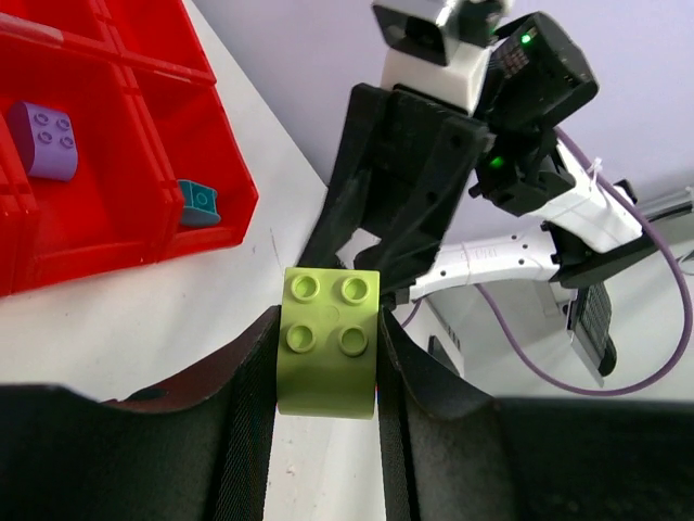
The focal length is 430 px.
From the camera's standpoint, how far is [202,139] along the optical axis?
479 millimetres

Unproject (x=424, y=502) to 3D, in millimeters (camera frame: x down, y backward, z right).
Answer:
(38, -67, 13)

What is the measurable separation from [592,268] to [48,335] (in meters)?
0.568

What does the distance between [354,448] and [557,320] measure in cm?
54.5

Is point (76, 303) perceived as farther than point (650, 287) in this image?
No

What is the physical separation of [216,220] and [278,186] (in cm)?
20.8

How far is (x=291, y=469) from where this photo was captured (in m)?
0.481

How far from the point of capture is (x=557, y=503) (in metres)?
0.030

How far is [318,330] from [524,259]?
1.553ft

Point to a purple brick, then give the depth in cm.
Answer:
(46, 141), 32.2 cm

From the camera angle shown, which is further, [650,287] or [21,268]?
[650,287]

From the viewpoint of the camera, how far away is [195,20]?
611mm

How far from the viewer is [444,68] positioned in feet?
0.762

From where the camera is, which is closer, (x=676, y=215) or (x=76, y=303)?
(x=76, y=303)

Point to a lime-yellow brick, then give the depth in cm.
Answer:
(329, 342), 12.8 cm

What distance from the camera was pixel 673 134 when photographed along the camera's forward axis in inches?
27.05

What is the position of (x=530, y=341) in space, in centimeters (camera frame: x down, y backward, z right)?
(21.4, -115.7, 50.8)

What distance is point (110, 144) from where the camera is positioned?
372mm

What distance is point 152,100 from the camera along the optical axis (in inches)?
17.50
